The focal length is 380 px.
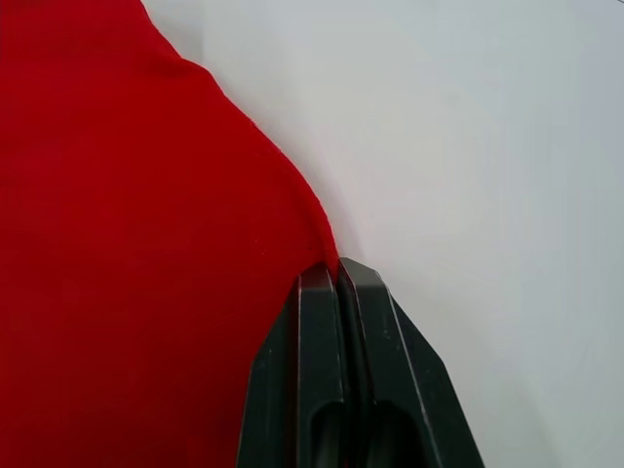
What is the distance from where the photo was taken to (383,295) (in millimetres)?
72

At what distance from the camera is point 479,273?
0.312 feet

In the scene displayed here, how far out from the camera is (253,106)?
0.389ft

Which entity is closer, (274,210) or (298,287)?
(298,287)

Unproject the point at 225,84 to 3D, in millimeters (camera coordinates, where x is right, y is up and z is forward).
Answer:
(-28, 48, 123)

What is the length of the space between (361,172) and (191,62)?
0.219ft

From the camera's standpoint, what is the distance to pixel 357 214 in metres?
0.102

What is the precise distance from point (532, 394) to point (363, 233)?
0.053 metres

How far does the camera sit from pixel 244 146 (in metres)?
0.112

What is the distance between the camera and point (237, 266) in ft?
0.329

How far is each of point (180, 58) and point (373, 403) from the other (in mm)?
116

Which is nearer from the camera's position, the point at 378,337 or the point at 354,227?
the point at 378,337

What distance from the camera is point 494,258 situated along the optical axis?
9.6 cm

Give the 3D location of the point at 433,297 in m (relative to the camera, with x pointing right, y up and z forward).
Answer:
(0.030, -0.016, 0.093)

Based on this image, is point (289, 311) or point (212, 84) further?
point (212, 84)

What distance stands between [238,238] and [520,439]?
3.19 inches

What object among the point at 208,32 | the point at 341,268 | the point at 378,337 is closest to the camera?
the point at 378,337

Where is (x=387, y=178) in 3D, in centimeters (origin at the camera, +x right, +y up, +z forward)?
(2.1, 1.4, 10.6)

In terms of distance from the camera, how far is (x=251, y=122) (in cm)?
11.6

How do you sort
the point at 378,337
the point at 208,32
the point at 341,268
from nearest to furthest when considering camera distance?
the point at 378,337
the point at 341,268
the point at 208,32

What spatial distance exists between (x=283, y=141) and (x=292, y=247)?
0.032 meters

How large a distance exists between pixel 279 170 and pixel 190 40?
0.212 feet

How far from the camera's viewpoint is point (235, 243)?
0.103 meters
